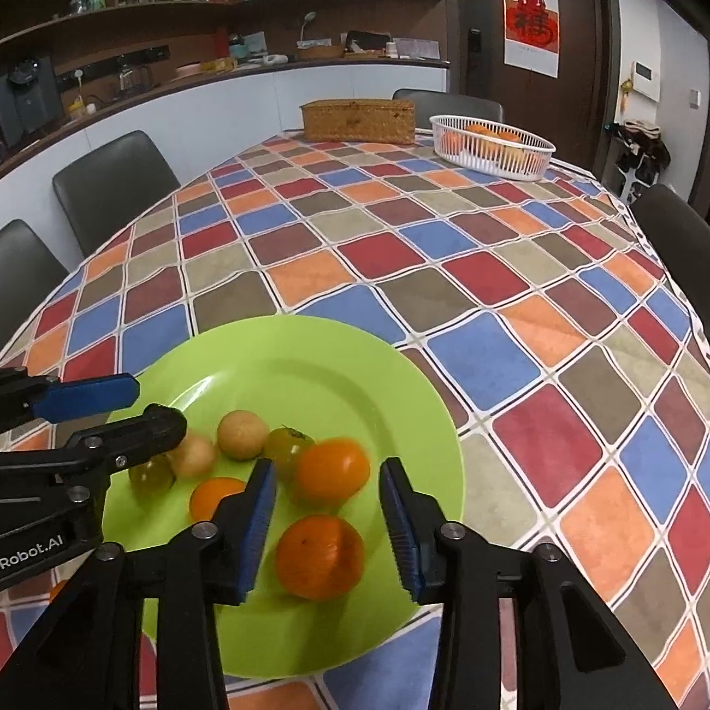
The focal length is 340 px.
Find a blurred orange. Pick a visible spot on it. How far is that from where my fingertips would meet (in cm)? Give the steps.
Where the fingertips would meet: at (330, 469), depth ≈ 12.9 cm
Blurred orange: at (331, 472), depth ≈ 15.1 cm
Forward = object depth − fingertip depth = 15.1 − 12.9 = 2.2 cm
Right of the fingertips ≈ 0.1 cm
Down from the fingertips ≈ 0.8 cm
Total distance = √(forward² + right² + down²) = √(2.2² + 0.1² + 0.8²) = 2.3 cm
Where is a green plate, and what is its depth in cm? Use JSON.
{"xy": [323, 339], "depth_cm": 22.1}
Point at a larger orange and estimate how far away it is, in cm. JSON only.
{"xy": [319, 556], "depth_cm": 12.1}
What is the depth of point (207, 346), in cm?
22.5
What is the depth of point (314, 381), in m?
0.21
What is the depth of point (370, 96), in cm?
123.4
